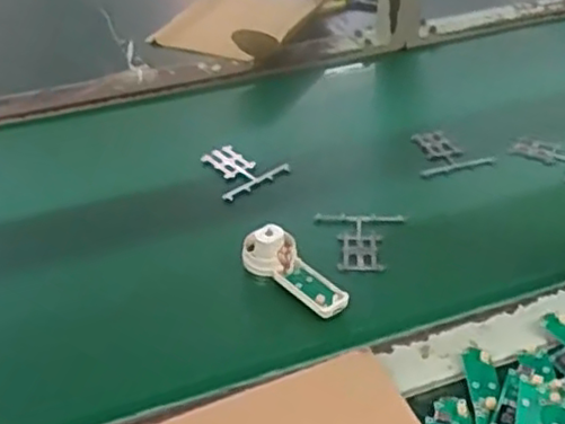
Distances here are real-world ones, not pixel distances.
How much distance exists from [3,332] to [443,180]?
0.38 meters

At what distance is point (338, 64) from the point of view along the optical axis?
83.3 centimetres

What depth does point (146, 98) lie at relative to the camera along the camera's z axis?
0.77 meters

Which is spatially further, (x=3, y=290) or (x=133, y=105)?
(x=133, y=105)

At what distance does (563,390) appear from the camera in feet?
1.40

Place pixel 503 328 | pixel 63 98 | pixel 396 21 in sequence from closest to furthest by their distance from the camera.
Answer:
pixel 503 328
pixel 63 98
pixel 396 21

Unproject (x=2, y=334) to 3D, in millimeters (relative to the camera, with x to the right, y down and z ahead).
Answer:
(-207, 90, 551)

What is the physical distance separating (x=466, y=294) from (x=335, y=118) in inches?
12.84

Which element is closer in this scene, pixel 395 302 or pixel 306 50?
pixel 395 302

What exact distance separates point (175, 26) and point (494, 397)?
595 millimetres

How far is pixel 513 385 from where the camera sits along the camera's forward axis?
1.442 feet

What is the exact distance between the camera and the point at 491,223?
23.43 inches

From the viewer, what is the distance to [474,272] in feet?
1.80

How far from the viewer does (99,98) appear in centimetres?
75.3

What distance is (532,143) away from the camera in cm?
67.5

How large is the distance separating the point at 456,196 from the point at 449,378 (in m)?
0.21

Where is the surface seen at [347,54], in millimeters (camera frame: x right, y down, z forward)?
(74, -178, 834)

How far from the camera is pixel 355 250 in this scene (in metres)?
0.56

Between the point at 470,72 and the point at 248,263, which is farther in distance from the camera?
the point at 470,72

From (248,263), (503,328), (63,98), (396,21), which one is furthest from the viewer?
(396,21)

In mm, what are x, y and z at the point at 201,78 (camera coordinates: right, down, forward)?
(-87, -143, 792)

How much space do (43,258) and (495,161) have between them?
15.41 inches

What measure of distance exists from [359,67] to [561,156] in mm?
265
